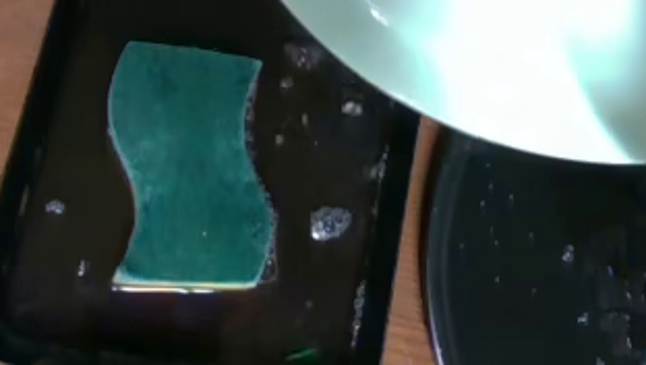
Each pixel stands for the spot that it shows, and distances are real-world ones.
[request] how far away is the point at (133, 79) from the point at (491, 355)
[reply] 242mm.
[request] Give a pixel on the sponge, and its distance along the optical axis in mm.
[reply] (185, 162), 328mm
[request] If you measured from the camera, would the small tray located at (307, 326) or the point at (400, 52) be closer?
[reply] The point at (400, 52).
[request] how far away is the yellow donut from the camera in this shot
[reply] Not found.
